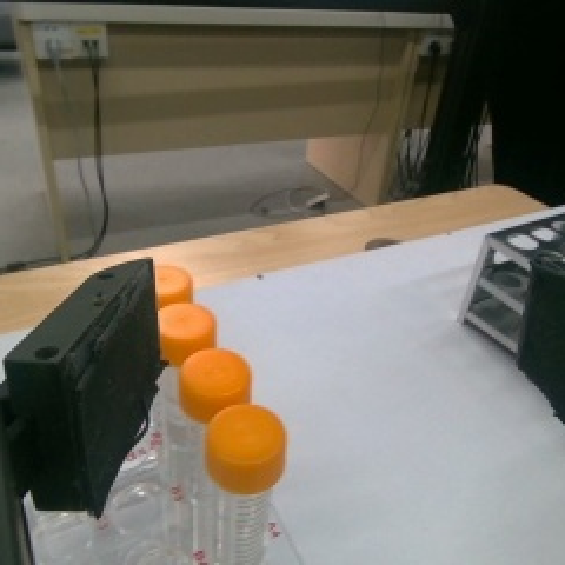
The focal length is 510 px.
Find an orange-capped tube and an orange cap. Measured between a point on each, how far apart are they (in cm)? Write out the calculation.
Orange-capped tube: pixel (175, 281), depth ≈ 18.2 cm
Orange cap: pixel (248, 434), depth ≈ 13.0 cm
Difference in the image plane ≈ 4.9 cm
Depth difference = 18.2 - 13.0 = 5.2 cm
Straight-line distance = √(difference in the image plane² + depth difference²) = √(4.9² + 5.2²) = 7.1 cm
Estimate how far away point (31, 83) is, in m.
1.29
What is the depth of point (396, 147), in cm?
180.7
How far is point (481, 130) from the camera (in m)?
1.49
